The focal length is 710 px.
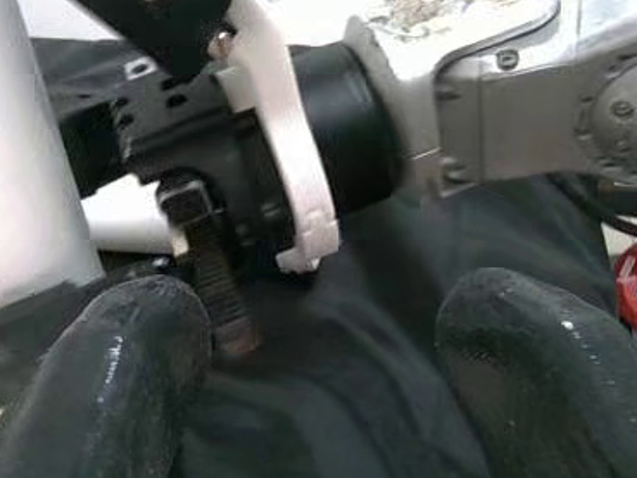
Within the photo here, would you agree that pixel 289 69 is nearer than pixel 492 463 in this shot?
No

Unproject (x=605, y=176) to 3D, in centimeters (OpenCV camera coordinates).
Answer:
(8.5, -1.8, 21.6)

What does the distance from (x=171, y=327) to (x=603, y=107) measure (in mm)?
153

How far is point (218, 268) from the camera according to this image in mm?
188

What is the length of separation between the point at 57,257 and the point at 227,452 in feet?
0.27

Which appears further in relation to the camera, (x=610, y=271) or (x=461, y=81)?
(x=610, y=271)

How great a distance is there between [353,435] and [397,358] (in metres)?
0.04

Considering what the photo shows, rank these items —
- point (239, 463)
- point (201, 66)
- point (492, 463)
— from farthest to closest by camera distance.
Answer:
point (239, 463)
point (201, 66)
point (492, 463)

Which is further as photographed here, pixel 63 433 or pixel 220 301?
pixel 220 301

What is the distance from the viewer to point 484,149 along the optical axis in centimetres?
20.8

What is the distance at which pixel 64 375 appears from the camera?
6.6 cm

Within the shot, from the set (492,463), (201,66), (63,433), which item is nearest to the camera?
(63,433)

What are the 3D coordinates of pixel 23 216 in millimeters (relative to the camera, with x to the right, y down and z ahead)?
(-79, -6, 180)

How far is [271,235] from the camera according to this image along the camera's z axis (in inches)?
7.63

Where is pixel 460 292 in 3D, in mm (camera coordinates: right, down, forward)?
(19, 7, 98)

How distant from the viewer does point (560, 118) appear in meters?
0.20

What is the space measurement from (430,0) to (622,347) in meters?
0.15

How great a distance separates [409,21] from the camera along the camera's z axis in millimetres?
198

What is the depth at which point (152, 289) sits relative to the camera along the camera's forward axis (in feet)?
0.30

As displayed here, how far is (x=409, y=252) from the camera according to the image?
0.989 feet

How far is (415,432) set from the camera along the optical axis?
227 mm

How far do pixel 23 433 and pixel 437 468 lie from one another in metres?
0.18

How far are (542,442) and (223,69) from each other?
12.0cm
